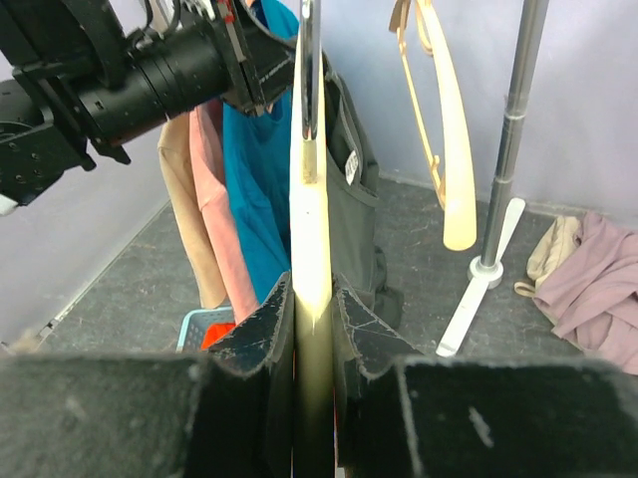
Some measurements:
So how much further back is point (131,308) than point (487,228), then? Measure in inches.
8.3 inches

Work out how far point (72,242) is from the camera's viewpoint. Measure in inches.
34.5 inches

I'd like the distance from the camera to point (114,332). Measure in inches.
30.5 inches

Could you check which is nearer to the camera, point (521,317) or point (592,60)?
point (592,60)

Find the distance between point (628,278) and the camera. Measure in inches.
23.0 inches

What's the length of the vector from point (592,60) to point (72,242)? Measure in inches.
40.8 inches

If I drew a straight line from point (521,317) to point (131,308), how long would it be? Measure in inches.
29.4 inches

